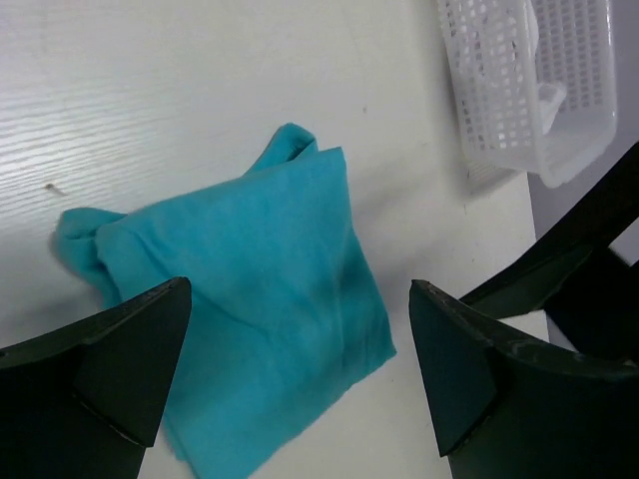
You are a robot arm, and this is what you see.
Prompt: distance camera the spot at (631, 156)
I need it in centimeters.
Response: about 17.0 centimeters

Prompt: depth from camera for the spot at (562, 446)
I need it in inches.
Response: about 2.4 inches

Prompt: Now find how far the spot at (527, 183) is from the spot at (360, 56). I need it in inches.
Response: about 15.0 inches

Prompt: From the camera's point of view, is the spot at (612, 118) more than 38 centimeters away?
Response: yes

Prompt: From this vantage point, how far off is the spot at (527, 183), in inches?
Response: about 23.6 inches

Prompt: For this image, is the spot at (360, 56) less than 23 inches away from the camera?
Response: yes

